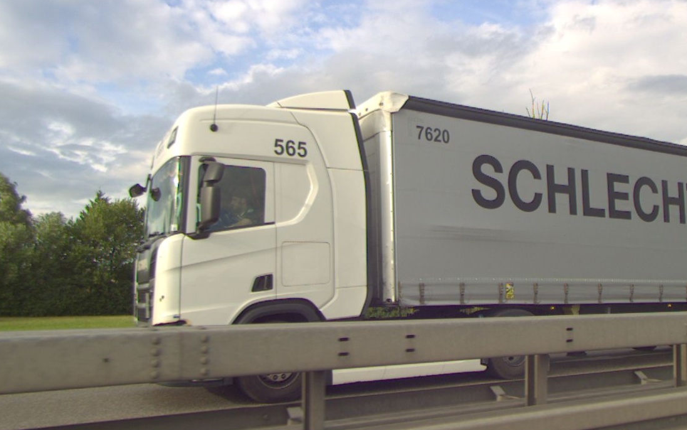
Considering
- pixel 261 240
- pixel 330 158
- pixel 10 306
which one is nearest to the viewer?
pixel 261 240

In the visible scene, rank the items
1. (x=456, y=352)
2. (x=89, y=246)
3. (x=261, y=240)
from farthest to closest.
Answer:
1. (x=89, y=246)
2. (x=261, y=240)
3. (x=456, y=352)

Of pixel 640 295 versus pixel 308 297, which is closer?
pixel 308 297

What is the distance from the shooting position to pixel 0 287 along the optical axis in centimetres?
6697

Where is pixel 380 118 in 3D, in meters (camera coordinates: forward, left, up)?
(8.68, -0.53, 1.28)

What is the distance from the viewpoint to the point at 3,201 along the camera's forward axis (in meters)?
73.0

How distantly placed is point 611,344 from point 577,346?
37 centimetres

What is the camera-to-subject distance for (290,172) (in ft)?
26.2

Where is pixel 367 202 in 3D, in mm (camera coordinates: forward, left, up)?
(8353, -338, 158)

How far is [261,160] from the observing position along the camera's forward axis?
7.87m

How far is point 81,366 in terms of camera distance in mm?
11420

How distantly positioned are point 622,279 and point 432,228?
408cm

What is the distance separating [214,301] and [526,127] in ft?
18.2

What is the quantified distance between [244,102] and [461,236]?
3.51 meters

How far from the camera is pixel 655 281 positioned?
10.7 meters

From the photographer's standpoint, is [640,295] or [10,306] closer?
[640,295]

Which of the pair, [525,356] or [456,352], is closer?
[456,352]

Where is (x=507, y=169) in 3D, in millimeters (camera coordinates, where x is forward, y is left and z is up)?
(9382, -2532, 684)

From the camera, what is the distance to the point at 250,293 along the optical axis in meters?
7.55

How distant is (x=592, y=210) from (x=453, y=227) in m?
3.11

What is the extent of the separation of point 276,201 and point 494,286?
11.6 feet

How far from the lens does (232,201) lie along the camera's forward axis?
7684 millimetres

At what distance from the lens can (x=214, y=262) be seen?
746 cm
